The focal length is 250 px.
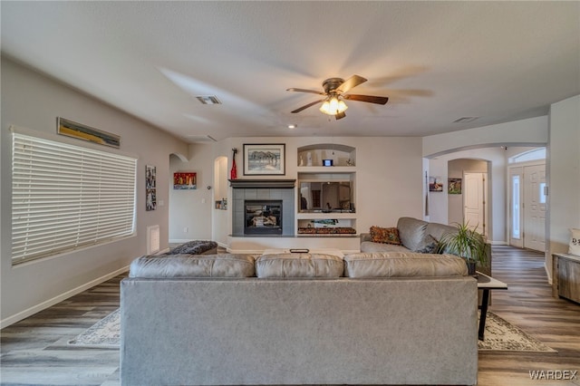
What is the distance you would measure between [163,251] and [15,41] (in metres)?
4.01

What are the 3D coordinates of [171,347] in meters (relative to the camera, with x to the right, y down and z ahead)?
(-0.77, 1.00, 1.60)

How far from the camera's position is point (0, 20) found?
186 cm

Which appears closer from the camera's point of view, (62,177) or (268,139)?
(62,177)

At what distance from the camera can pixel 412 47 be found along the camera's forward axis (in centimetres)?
217

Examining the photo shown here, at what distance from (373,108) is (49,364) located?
4486 mm

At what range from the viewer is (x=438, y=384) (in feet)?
5.37

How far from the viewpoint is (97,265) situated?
3598 millimetres

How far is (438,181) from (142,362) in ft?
22.6

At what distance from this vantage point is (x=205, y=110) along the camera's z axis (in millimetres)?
3879

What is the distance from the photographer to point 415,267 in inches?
65.2

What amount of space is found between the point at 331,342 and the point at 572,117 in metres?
4.49

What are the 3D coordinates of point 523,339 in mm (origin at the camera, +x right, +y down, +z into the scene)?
(2133, 1338, 2256)

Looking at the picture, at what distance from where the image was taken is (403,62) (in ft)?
7.97

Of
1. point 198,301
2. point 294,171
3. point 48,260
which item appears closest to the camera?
point 198,301

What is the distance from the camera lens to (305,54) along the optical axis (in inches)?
89.7

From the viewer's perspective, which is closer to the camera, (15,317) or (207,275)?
(207,275)

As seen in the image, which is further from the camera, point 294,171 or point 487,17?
point 294,171

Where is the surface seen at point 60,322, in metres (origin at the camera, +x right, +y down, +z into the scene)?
(-2.39, 1.34, 2.57)

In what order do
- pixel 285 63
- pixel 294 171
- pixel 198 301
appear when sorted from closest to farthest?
pixel 198 301
pixel 285 63
pixel 294 171

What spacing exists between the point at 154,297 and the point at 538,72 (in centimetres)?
415

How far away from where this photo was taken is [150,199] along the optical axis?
484cm

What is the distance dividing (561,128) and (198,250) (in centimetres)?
538
